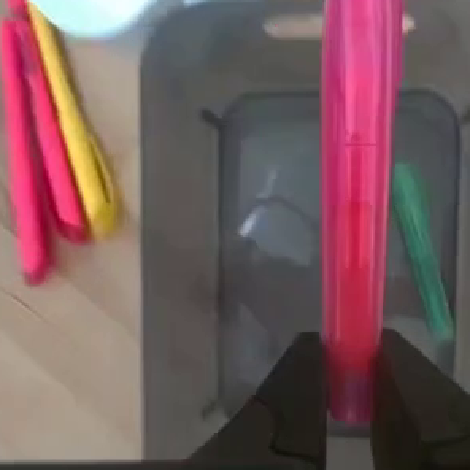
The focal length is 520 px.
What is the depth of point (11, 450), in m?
0.284
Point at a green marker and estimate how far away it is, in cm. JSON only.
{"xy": [421, 270], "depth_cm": 25.2}
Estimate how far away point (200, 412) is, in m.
0.273
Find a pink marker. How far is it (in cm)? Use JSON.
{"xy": [358, 167], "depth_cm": 8.5}
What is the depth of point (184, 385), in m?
0.273
